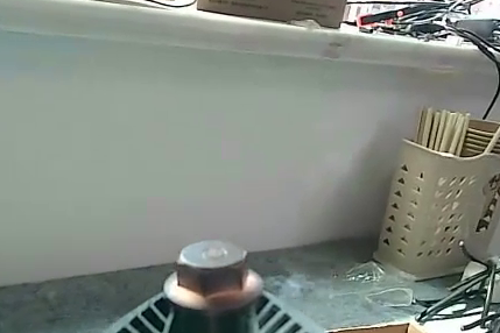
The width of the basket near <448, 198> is 14.3 cm.
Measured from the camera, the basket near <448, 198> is 60.0 cm away.
